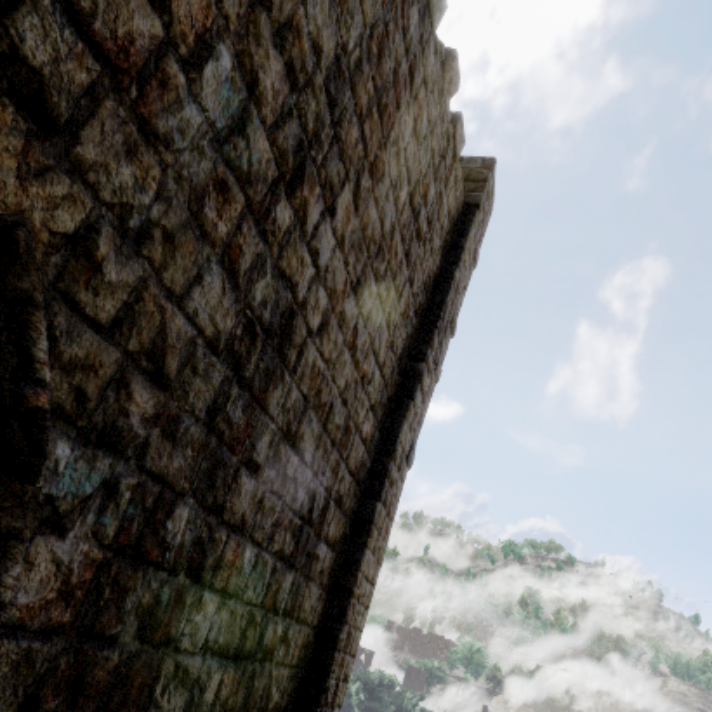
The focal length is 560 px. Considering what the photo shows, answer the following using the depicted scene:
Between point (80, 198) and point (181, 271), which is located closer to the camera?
point (80, 198)

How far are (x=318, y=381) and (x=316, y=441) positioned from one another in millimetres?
704

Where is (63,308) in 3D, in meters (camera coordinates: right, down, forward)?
(-1.37, -0.22, 2.58)

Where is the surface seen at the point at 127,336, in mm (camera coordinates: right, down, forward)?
(-1247, -106, 3009)

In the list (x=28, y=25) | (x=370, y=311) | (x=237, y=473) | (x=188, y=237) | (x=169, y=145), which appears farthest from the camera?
(x=370, y=311)

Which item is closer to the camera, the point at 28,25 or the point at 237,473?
the point at 28,25

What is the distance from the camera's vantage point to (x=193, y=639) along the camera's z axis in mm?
4155

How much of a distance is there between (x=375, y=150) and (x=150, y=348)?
375cm

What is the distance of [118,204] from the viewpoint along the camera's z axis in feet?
9.12

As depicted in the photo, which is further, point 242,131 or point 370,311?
point 370,311

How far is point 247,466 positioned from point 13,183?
9.30 feet

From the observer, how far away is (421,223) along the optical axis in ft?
26.5

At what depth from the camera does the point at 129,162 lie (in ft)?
9.17

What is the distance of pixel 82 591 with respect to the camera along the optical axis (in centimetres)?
298

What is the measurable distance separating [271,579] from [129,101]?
171 inches

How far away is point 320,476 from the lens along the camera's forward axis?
6.18 m

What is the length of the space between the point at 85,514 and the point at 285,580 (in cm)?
324

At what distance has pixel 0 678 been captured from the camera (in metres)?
2.57

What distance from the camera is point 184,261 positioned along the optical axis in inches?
132

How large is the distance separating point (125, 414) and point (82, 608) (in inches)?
43.3

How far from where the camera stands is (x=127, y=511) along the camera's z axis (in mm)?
3231

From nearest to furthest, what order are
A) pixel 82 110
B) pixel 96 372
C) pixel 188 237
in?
pixel 82 110
pixel 96 372
pixel 188 237

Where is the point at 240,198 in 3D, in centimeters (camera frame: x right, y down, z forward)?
(-78, -106, 378)
